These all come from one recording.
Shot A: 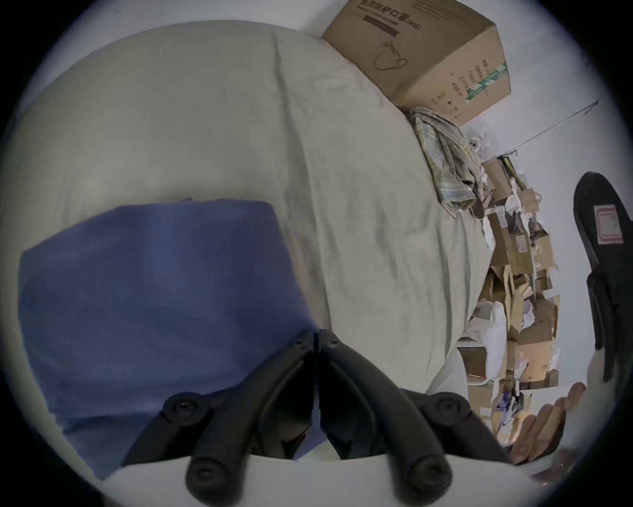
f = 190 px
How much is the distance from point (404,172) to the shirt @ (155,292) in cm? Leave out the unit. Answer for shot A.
35.9
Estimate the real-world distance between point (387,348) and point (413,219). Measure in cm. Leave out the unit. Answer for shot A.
18.3
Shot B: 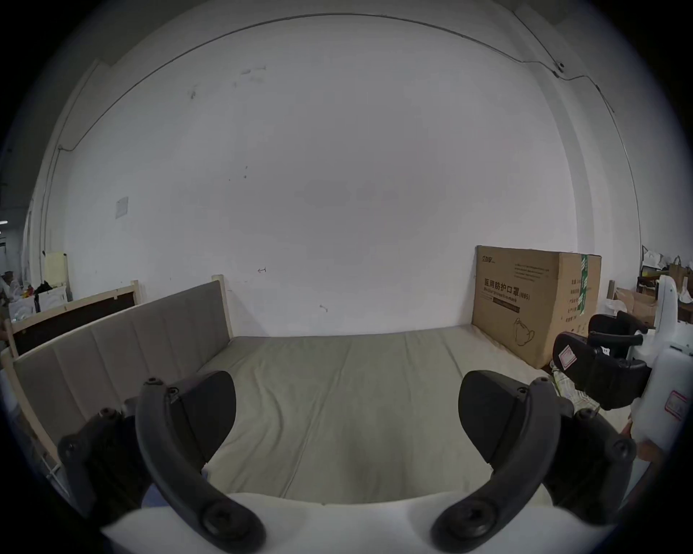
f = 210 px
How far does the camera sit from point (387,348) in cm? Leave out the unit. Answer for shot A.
16.9
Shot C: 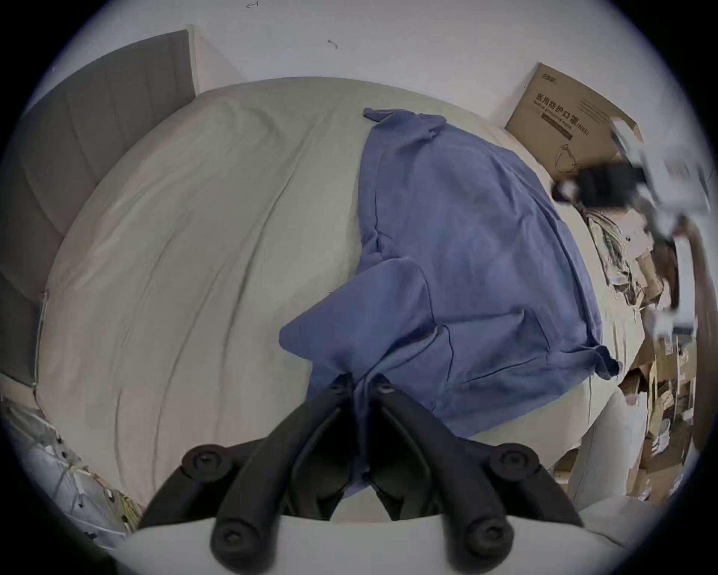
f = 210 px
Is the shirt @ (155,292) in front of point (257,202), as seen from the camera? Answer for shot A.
Yes
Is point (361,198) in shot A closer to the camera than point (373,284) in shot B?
Yes
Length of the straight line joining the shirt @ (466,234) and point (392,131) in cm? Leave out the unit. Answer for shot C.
23.4
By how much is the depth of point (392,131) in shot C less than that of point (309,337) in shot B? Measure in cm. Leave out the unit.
80.8
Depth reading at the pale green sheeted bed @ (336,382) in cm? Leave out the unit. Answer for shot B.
70.1
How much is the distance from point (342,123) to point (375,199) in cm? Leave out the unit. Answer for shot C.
22.6
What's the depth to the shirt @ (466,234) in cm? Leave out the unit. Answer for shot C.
22.2
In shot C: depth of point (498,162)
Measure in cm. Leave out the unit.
35.6
